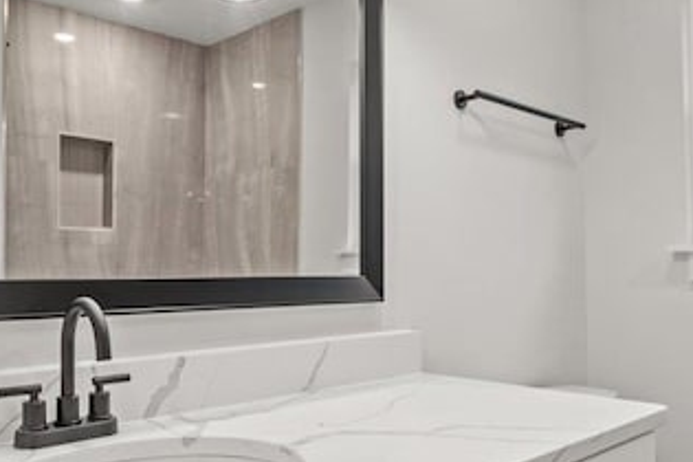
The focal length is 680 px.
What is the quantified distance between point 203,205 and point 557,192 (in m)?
1.41

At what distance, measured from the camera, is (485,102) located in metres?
2.00

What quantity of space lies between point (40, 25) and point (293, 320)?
2.39 feet

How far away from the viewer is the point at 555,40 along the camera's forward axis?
235cm

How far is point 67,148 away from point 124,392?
41 cm

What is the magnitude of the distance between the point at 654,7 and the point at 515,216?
32.7 inches

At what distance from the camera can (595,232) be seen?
7.87ft

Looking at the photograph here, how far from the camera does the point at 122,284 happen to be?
1.12m

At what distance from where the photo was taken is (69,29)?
110 centimetres

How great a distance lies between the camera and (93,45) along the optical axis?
3.71ft

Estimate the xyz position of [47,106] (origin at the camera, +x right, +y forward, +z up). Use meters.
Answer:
(-0.48, 1.06, 0.20)

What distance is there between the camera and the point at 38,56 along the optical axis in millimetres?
1054

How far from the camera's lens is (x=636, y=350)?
2269mm

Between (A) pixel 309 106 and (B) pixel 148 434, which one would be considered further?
(A) pixel 309 106

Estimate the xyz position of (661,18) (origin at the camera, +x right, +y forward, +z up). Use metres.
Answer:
(0.97, 2.30, 0.66)

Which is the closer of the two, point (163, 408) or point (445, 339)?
point (163, 408)

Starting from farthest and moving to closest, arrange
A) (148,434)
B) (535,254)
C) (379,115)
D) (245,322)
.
(535,254), (379,115), (245,322), (148,434)

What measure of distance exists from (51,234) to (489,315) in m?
1.29

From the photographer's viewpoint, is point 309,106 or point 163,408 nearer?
point 163,408

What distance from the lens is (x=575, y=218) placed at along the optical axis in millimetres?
2389

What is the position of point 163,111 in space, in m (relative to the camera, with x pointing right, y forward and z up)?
(-0.33, 1.22, 0.22)

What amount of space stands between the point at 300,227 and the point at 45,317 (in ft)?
1.87

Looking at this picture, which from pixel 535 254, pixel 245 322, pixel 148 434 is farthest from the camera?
pixel 535 254
